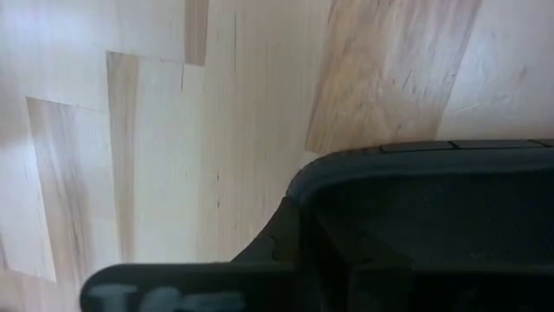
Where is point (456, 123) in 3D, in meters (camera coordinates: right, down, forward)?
(0.049, -0.009, 0.077)

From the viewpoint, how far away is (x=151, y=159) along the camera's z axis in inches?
3.53

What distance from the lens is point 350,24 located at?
0.07 m

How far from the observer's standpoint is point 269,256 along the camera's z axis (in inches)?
2.47

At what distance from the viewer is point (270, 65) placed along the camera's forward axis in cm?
7.4

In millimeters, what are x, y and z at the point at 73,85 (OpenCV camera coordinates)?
(-63, -22, 86)

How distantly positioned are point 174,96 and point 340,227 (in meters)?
0.06

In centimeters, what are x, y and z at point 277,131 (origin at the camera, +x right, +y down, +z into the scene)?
(0.0, -0.8, 8.1)

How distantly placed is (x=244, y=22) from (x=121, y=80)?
0.132 ft

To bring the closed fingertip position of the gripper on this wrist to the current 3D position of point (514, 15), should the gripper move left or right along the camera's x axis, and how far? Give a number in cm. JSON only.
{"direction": "right", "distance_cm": 4.5}

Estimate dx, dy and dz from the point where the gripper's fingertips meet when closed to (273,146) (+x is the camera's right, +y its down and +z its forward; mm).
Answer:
(-12, -22, -26)

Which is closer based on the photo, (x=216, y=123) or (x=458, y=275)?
(x=458, y=275)

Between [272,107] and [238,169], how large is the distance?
2.2 centimetres

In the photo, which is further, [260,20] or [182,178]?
[182,178]

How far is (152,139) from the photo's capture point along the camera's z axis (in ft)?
0.28

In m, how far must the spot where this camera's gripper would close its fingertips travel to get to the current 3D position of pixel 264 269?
0.07

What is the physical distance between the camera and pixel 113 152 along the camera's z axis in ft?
0.30

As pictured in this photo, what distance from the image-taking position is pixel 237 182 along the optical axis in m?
0.09

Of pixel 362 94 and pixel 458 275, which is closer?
pixel 458 275

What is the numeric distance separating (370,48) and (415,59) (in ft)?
0.04

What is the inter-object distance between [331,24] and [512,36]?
0.144 feet

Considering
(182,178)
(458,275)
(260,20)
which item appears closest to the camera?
(458,275)

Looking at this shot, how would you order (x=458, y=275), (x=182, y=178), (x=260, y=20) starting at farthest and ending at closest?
1. (x=182, y=178)
2. (x=260, y=20)
3. (x=458, y=275)

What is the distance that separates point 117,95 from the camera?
0.274 feet

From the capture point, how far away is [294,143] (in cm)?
8.2
